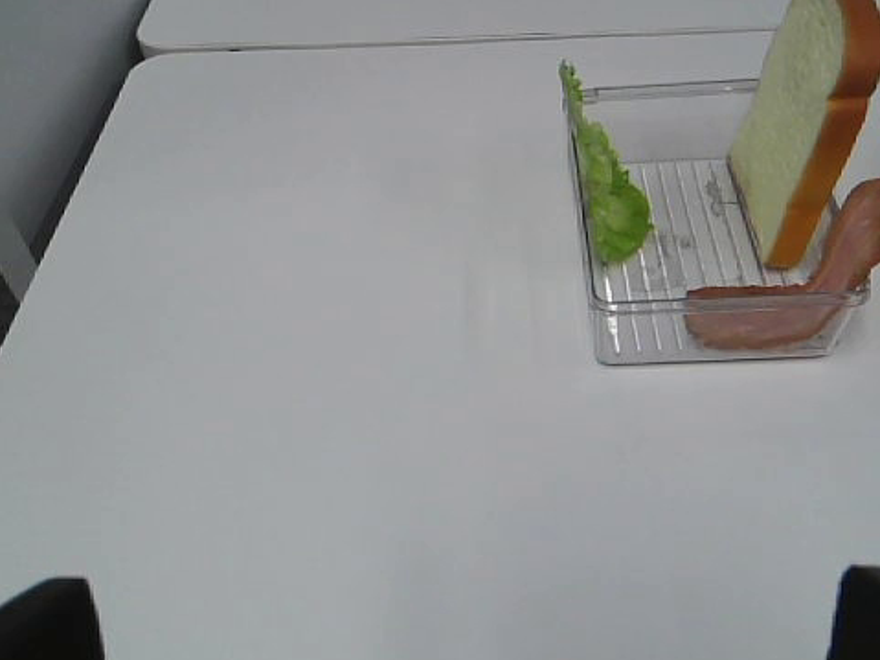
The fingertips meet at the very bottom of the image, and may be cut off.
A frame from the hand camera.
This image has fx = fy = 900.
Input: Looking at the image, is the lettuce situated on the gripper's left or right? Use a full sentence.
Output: Horizontally, the lettuce is offset from the gripper to the right.
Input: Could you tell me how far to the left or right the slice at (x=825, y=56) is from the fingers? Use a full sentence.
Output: The side offset from the fingertips to the slice at (x=825, y=56) works out to 7 inches right.
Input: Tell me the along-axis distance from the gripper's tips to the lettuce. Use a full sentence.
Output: Along where the gripper points, the separation between its tips and the lettuce is 17 inches.
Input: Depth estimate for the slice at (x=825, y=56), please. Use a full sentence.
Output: The camera's distance to the slice at (x=825, y=56) comes out to 17 inches.
